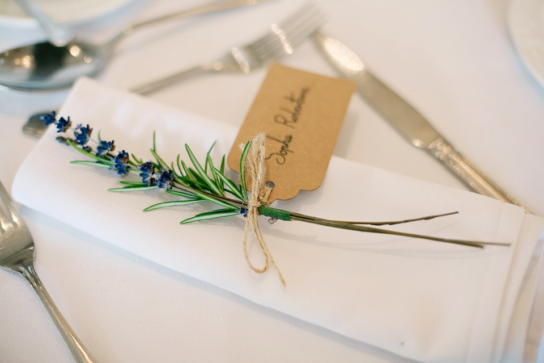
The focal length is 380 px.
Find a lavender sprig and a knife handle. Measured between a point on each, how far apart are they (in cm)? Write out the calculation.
Lavender sprig: pixel (205, 186), depth ≈ 14.9 cm
Knife handle: pixel (468, 171), depth ≈ 16.7 cm
Offset in the image plane ≈ 11.2 cm
Depth offset = 16.7 - 14.9 = 1.8 cm
Total distance = √(offset in the image plane² + depth offset²) = √(11.2² + 1.8²) = 11.3 cm
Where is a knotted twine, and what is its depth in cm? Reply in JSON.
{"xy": [257, 202], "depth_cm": 13.7}
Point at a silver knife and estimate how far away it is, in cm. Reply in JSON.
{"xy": [407, 118], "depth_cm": 18.3}
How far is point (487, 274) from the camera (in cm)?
12.9
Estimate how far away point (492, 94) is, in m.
0.189
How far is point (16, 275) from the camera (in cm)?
15.2
